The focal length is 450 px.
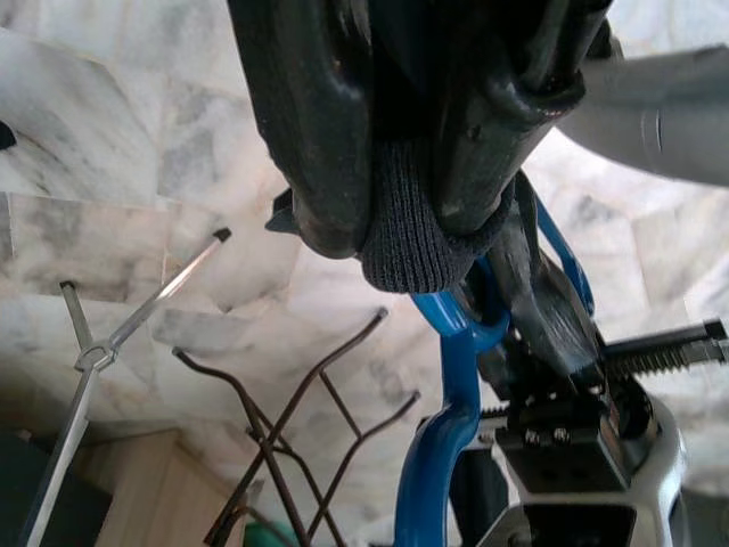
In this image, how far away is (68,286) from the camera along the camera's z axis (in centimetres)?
106.0

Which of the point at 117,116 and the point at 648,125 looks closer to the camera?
the point at 648,125

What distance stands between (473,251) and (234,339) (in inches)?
48.17

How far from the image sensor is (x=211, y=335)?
1224 millimetres

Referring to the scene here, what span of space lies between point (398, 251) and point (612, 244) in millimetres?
1150

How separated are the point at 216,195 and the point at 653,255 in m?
1.025

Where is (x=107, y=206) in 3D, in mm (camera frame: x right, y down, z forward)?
(-547, -163, 957)

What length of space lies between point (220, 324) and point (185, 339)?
0.121m

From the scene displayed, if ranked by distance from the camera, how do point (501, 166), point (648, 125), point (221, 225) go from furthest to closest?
1. point (221, 225)
2. point (648, 125)
3. point (501, 166)

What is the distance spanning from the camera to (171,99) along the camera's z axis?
0.824m

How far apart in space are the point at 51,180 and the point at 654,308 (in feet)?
4.847

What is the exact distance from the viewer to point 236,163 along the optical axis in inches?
35.63

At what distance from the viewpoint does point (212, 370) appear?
116.2cm

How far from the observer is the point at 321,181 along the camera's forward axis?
0.065 m

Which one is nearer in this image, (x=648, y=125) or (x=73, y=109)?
(x=648, y=125)

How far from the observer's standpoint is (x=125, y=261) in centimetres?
105.2

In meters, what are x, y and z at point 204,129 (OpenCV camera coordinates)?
(-0.306, -0.293, 0.858)

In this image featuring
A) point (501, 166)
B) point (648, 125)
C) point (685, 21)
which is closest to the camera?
point (501, 166)

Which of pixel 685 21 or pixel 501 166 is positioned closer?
pixel 501 166

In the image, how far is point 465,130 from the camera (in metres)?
0.063

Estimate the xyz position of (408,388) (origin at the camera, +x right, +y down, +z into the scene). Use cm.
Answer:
(13.4, 32.7, 142.3)

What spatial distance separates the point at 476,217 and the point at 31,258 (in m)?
1.245

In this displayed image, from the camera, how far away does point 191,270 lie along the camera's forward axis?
0.957 meters
